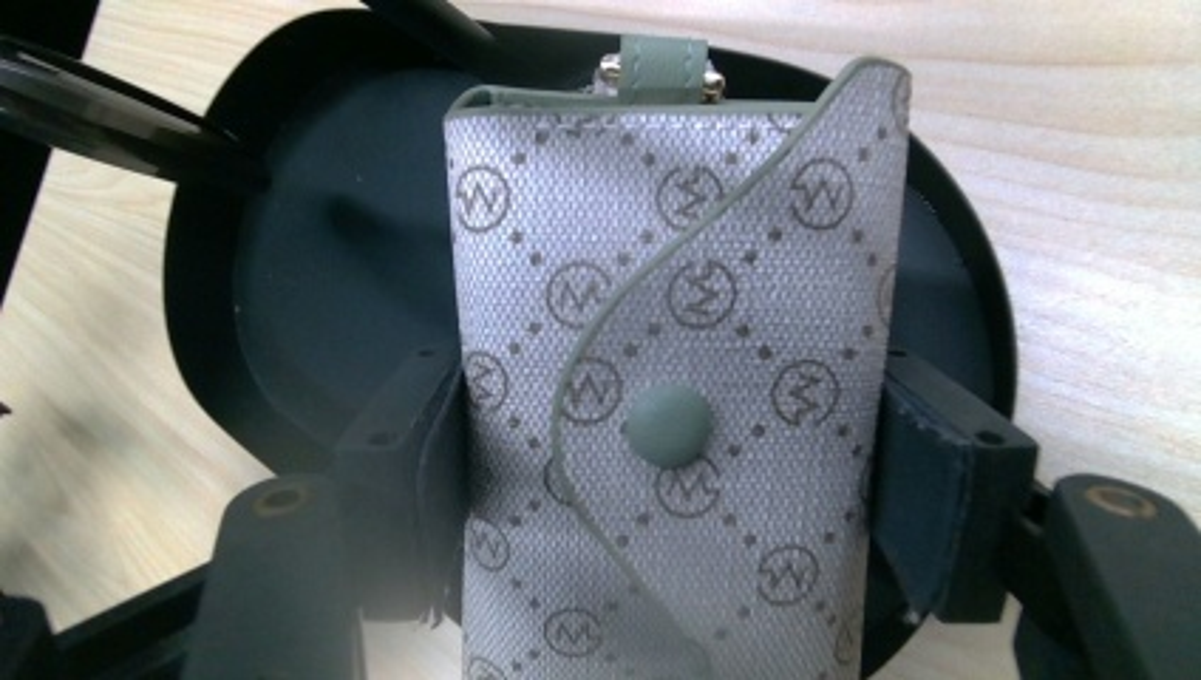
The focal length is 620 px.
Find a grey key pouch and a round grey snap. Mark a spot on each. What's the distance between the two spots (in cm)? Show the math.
Grey key pouch: pixel (681, 369), depth: about 7.6 cm
Round grey snap: pixel (669, 426), depth: about 7.6 cm
Offset in the image plane: about 0.7 cm
Depth offset = 7.6 - 7.6 = 0.0 cm
Total distance = sqrt(offset in the image plane^2 + depth offset^2) = sqrt(0.7^2 + 0.0^2) = 0.7 cm
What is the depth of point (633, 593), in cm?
8.2
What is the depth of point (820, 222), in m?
0.07
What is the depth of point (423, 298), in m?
0.21
